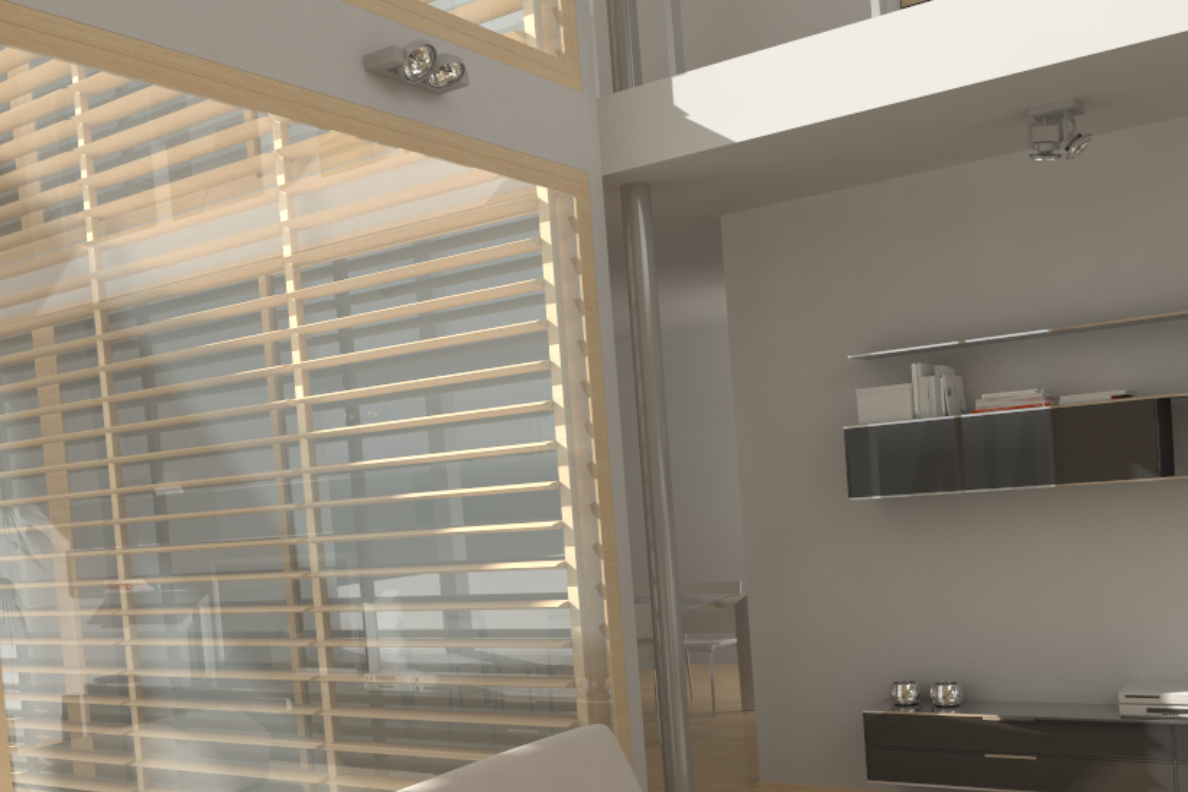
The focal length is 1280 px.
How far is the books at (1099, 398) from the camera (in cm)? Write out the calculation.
Edges: (1059, 401), (1127, 394)
Actual size ≈ 26.6 cm
Apparent size = √((1127 - 1059)² + (401 - 394)²) = 68 px
Distance from the camera = focal length × actual size / apparent size = 1280 × 26.6 / 68 = 500.7 cm
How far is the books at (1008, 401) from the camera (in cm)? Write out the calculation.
Edges: (975, 403), (1053, 399)
Actual size ≈ 31.0 cm
Apparent size = √((1053 - 975)² + (403 - 399)²) = 78 px
Distance from the camera = focal length × actual size / apparent size = 1280 × 31.0 / 78 = 508.7 cm
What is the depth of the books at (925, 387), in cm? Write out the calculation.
Edges: (922, 362), (926, 417)
Actual size ≈ 22.9 cm
Apparent size = √((926 - 922)² + (417 - 362)²) = 55 px
Distance from the camera = focal length × actual size / apparent size = 1280 × 22.9 / 55 = 532.9 cm
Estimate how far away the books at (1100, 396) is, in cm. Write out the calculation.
Edges: (1059, 400), (1132, 393)
Actual size ≈ 28.3 cm
Apparent size = √((1132 - 1059)² + (400 - 393)²) = 73 px
Distance from the camera = focal length × actual size / apparent size = 1280 × 28.3 / 73 = 496.2 cm
